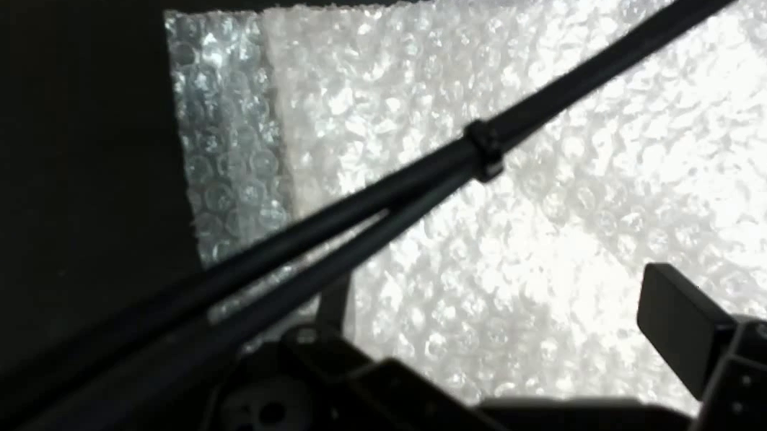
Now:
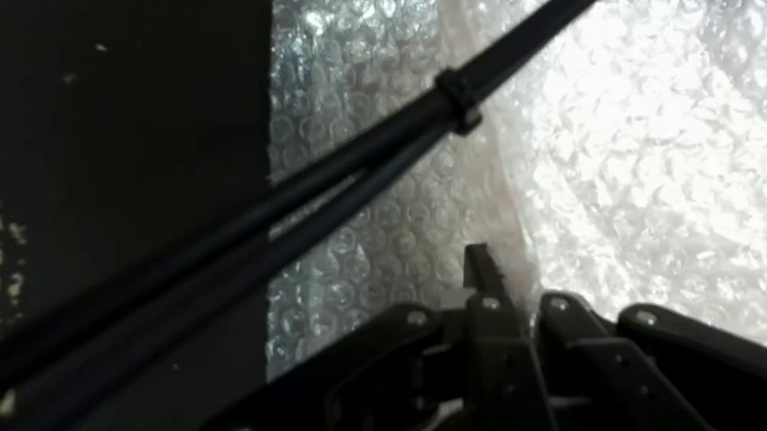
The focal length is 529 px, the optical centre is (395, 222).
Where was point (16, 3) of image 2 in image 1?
out of view
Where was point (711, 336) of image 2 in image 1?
on the gripper
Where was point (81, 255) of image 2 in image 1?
out of view
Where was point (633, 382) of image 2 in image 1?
on the gripper
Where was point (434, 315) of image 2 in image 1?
on the gripper
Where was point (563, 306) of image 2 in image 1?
on the gripper
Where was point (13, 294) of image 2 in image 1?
out of view
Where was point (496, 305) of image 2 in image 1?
on the gripper
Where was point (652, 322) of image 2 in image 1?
on the gripper
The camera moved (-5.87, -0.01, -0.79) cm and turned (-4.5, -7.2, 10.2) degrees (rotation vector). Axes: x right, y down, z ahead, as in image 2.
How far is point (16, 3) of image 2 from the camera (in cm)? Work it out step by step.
Same point in image 1: out of view, so can't triangulate
Depth by eye ~ 20.9 cm
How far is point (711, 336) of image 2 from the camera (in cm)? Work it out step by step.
Same point in image 1: it moves with the camera, so can't triangulate
Depth by eye ~ 11.4 cm
